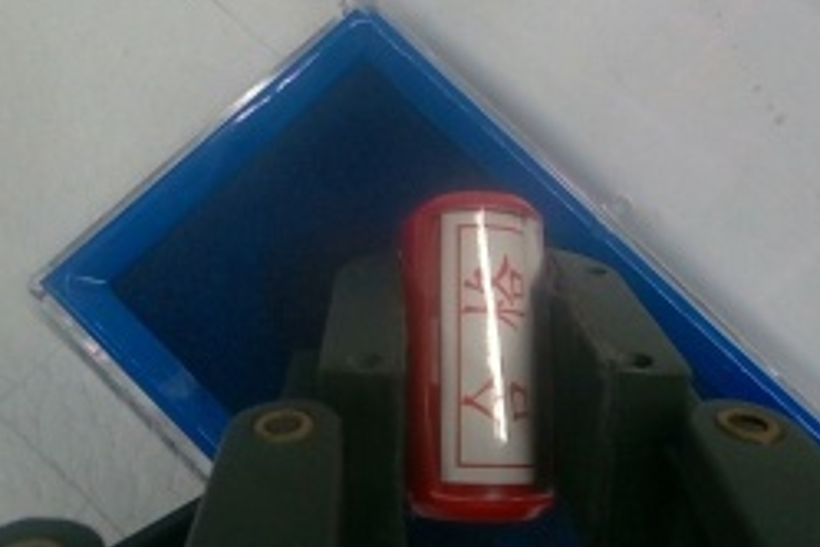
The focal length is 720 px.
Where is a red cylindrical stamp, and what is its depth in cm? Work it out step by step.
Location: (472, 232)
Opposite edges: (472, 192), (481, 518)
Span in pixels = sqrt((481 - 472)^2 + (518 - 192)^2) = 326 px
True span: about 4.2 cm
Distance from the camera = focal length * true span / span in pixels = 720 * 4.2 / 326 = 9.3 cm
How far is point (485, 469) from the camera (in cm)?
8.6
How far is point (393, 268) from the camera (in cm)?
10.7
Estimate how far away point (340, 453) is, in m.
0.067
